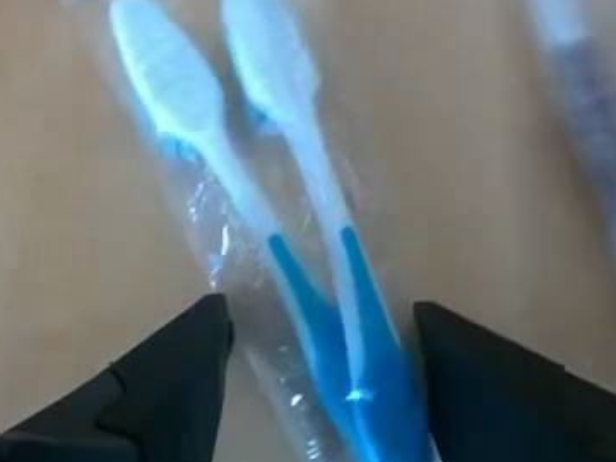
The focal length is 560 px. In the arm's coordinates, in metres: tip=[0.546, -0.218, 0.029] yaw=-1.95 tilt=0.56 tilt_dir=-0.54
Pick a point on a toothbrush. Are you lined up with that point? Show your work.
Toothbrush: at (269, 50)
Spot straight below the gripper: (319, 322)
Offset right in the picture: about -0.012 m
Offset up in the picture: about 0.049 m
Picture right, in the arm's axes = (cos(yaw), sin(yaw)) = (cos(-1.95), sin(-1.95)) = (-0.370, -0.929)
Picture up, in the arm's axes = (-sin(yaw), cos(yaw)) = (0.929, -0.370)
Move = offset right * picture right + offset up * picture up = -0.012 * (-0.370, -0.929) + 0.049 * (0.929, -0.370) = (0.050, -0.007) m
Target = tip + move = (0.546, -0.218) + (0.050, -0.007) = (0.596, -0.225) m
Length of the move = sqrt(0.050^2 + (-0.007)^2) = 0.050 m
Lined up (within 0.02 m)? 0.050 >= 0.02, so no
